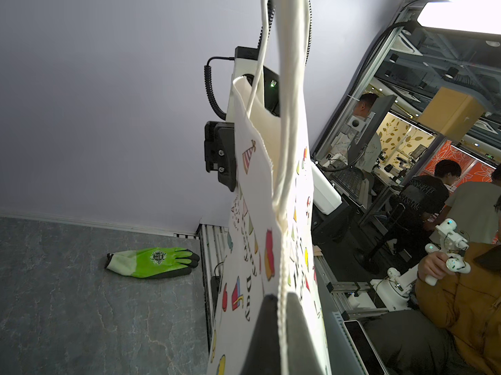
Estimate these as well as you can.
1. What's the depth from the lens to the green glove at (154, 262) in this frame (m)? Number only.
0.642
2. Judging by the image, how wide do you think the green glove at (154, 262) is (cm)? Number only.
7.9
